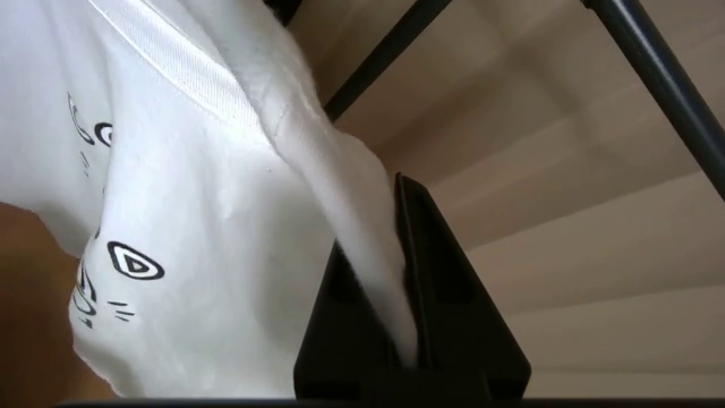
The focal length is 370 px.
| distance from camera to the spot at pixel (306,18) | 70 cm |
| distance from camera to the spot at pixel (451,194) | 70 cm |
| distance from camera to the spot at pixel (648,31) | 21 cm |
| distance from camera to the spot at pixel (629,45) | 21 cm |
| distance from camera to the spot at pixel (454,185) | 69 cm |
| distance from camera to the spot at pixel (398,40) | 29 cm |
